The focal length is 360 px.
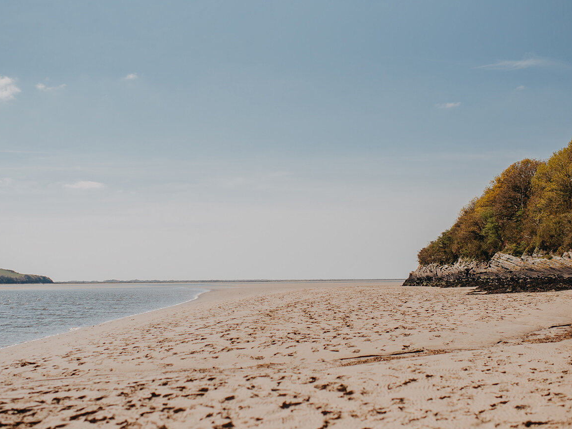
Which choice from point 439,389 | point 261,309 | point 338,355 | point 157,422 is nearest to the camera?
point 157,422

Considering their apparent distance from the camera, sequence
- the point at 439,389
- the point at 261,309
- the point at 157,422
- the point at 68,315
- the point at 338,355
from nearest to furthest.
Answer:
the point at 157,422 < the point at 439,389 < the point at 338,355 < the point at 261,309 < the point at 68,315

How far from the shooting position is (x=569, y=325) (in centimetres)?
1208

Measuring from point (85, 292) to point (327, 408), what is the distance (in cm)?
7817

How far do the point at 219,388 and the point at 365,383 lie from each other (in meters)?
2.60

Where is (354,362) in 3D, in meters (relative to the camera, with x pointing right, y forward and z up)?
(1.51, 7.98, -3.32)

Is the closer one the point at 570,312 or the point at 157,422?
the point at 157,422

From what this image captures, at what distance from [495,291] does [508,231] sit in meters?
26.8

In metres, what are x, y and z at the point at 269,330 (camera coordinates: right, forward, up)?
(-0.60, 12.58, -4.12)

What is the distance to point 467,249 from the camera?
195ft

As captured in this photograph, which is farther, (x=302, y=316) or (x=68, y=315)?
(x=68, y=315)

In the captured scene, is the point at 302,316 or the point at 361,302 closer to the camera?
the point at 302,316

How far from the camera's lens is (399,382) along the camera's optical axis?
632cm

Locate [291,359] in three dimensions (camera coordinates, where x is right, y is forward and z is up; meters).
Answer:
(0.12, 8.51, -3.47)

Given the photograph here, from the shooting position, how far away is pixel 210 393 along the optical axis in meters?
6.08

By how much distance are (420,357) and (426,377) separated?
71.6 inches

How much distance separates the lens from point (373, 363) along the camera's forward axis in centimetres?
776

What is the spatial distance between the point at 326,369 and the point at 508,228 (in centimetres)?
5239

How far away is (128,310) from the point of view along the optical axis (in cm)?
2742

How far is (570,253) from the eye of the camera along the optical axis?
3276cm

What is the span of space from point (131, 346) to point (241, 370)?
209 inches

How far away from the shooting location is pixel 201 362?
849cm

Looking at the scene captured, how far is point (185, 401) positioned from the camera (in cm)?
573
